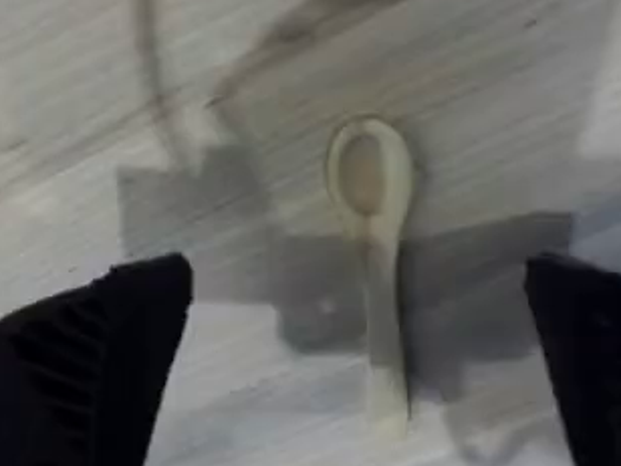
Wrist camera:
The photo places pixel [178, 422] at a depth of 26.3 cm.
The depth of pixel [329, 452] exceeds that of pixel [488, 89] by 5.4 cm.
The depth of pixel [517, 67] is 20.4 cm.
